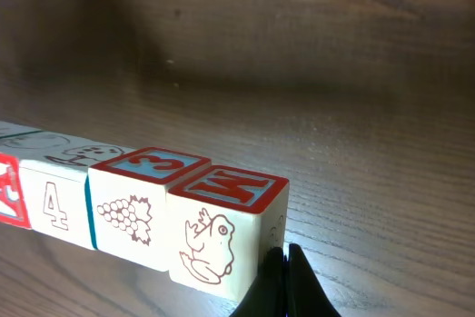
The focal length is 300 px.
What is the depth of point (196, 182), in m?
0.093
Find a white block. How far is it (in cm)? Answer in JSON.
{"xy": [227, 204], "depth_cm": 8.0}
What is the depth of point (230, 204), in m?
0.080
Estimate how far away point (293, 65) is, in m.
0.195
